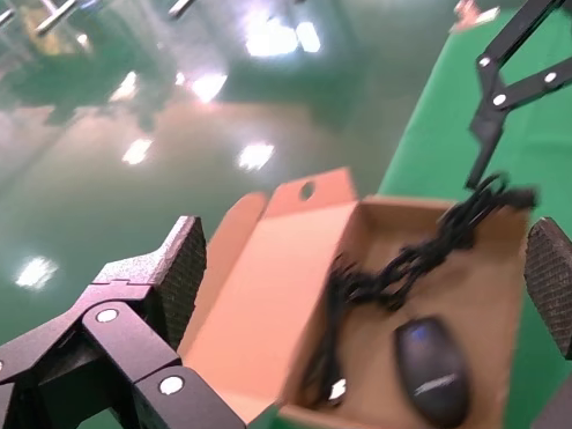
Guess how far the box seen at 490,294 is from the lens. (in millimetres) About 432 millimetres.
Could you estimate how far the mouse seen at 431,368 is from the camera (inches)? The camera is 14.6 inches from the mouse seen at 431,368.
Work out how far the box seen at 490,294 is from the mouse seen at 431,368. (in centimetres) ~10.4 centimetres
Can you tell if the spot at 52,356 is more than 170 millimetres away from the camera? Nope.
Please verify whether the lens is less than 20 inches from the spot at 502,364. Yep.
